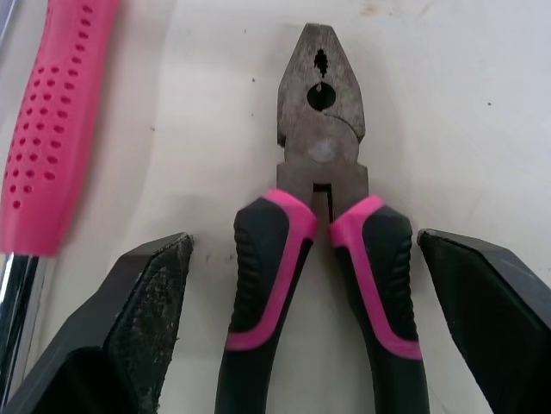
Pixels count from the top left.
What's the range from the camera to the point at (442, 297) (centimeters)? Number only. 8.8
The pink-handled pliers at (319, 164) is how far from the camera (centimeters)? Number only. 9.6
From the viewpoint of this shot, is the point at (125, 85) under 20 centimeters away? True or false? True.
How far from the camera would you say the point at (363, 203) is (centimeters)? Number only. 9.1
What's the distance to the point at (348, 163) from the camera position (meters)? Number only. 0.097
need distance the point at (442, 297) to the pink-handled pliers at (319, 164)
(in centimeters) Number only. 4.8
